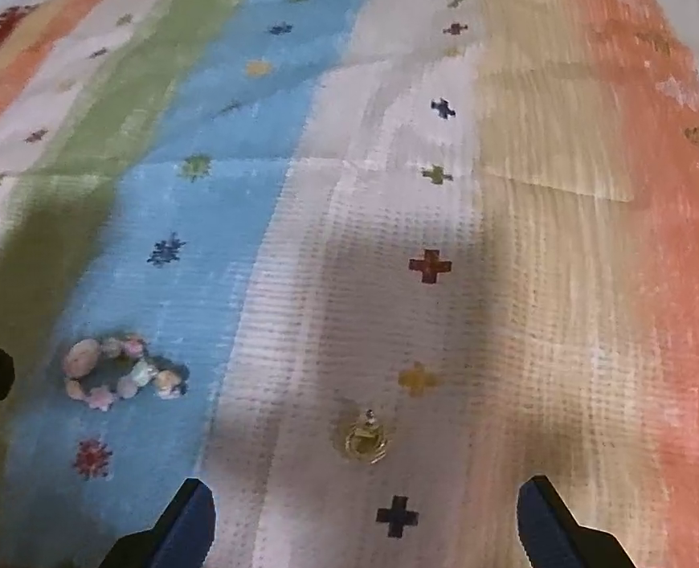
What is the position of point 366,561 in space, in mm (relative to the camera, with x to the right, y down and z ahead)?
(6, 103, 164)

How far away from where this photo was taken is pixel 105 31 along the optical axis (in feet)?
1.406

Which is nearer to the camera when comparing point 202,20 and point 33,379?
point 33,379

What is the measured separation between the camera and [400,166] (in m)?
0.267

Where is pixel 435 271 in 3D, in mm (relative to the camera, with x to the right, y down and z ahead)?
(40, -6, 229)

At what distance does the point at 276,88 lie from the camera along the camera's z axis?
1.058ft

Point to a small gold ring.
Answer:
[364,439]

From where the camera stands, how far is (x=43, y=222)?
28.6cm

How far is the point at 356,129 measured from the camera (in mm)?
286

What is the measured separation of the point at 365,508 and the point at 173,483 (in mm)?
84

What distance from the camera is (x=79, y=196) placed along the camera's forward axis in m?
0.293

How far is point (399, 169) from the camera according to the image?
0.872 ft

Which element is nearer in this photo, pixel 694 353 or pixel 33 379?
pixel 694 353

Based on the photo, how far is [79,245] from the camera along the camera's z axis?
270 mm

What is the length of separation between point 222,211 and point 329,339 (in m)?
0.102

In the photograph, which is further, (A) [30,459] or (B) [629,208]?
(B) [629,208]

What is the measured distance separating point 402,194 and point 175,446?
16.6 centimetres

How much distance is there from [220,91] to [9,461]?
274 mm
